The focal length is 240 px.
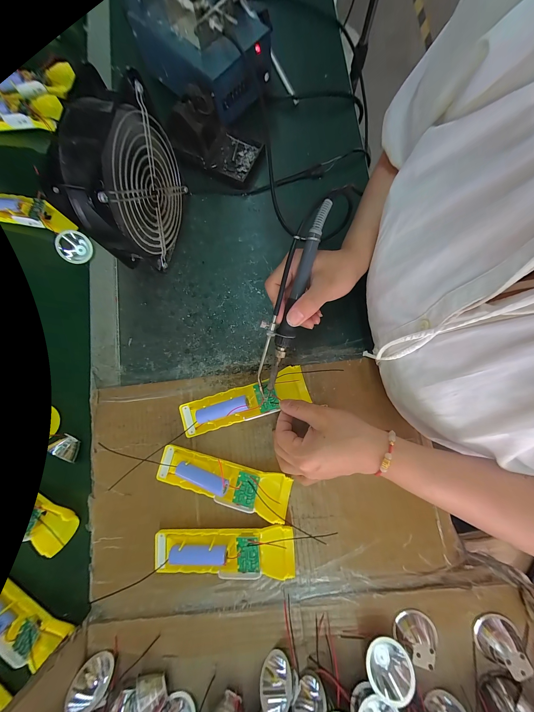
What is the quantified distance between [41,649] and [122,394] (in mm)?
282

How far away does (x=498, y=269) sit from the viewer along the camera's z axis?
158mm

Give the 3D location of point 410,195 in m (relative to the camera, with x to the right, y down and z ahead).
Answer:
(0.122, -0.136, 0.203)

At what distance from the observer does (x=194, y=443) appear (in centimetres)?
30.4

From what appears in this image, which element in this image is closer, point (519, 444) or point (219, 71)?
point (519, 444)

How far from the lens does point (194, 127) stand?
288 millimetres

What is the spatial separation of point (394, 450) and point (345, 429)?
0.144ft

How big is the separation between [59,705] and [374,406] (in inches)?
17.24

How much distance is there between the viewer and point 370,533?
11.15 inches

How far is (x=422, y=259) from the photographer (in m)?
0.20

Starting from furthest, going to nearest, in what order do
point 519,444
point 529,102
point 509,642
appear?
point 509,642 > point 519,444 > point 529,102

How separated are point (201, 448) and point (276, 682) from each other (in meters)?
0.24

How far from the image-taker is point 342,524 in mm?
285

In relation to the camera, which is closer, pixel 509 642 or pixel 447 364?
pixel 447 364

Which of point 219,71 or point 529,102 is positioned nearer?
point 529,102

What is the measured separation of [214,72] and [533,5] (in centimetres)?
30.0

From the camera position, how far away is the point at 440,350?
198 mm

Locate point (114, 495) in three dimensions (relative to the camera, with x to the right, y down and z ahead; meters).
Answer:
(-0.185, 0.170, 0.291)

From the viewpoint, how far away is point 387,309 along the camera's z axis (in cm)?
24.1

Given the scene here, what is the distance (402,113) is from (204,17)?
21.8cm

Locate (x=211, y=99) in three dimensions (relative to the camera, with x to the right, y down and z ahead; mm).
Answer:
(-67, -310, 289)

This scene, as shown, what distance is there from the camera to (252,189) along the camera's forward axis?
1.160ft

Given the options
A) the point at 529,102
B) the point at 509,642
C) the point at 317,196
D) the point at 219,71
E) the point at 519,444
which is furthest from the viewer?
the point at 317,196
